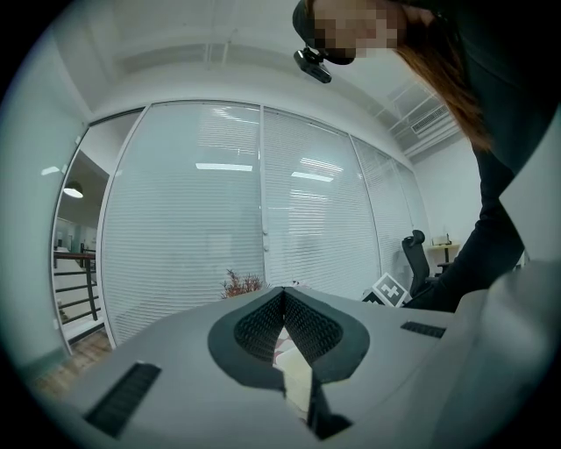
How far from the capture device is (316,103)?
4.370ft

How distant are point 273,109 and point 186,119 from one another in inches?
30.95

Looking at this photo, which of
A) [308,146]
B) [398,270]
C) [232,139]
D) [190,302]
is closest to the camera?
[190,302]

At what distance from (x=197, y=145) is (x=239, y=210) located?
559mm

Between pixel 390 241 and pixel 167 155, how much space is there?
6.887 ft

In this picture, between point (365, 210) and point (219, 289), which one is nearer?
point (219, 289)

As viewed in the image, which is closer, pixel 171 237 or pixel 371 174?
pixel 171 237

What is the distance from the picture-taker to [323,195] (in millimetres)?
987

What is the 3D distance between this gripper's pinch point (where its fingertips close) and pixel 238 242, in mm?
660

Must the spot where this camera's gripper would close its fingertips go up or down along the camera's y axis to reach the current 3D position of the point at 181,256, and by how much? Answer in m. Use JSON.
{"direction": "down", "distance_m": 0.118}

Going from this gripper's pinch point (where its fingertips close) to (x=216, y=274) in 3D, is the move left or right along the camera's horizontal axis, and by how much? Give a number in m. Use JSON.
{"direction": "left", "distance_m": 0.362}

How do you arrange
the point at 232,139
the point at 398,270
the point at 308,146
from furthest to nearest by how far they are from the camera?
the point at 398,270 → the point at 308,146 → the point at 232,139

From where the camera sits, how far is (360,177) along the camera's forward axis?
1221 millimetres

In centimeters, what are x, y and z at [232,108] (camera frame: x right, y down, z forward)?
(-42.9, -100.6, 88.6)

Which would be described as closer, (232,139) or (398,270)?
(232,139)

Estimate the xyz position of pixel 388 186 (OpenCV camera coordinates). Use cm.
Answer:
(139.7, -50.0, 142.8)

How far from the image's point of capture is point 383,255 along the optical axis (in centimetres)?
110.8

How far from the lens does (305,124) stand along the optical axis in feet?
3.687

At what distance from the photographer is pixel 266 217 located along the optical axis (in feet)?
2.623

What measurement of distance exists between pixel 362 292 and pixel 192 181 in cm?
148.6

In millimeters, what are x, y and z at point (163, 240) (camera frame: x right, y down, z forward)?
(-642, 89, 570)

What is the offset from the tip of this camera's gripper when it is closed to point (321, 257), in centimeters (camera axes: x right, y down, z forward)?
(25.8, 17.3, 76.0)

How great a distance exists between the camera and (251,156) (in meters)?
0.849

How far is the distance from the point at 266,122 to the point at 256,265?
1.134 m

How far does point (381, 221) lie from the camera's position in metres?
1.197

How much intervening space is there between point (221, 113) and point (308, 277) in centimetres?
142.3

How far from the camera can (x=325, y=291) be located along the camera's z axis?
2.723ft
